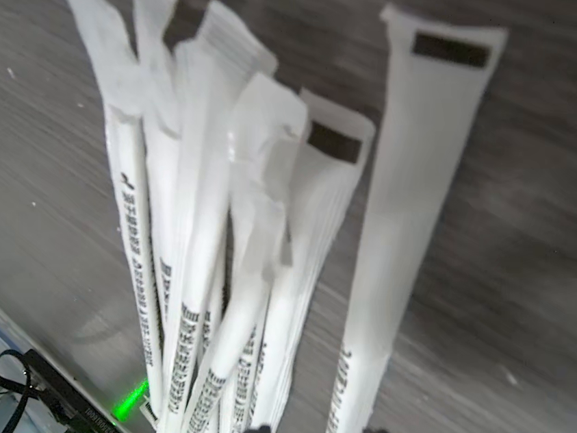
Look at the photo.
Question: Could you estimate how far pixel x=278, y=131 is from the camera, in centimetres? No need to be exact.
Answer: roughly 8 centimetres

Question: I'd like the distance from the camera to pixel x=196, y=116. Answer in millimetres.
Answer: roughly 95 millimetres

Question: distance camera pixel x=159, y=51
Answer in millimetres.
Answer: roughly 94 millimetres

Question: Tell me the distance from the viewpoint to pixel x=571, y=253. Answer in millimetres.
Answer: roughly 65 millimetres

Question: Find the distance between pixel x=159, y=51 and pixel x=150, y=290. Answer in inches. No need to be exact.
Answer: roughly 4 inches

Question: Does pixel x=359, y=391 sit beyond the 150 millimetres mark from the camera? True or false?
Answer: false

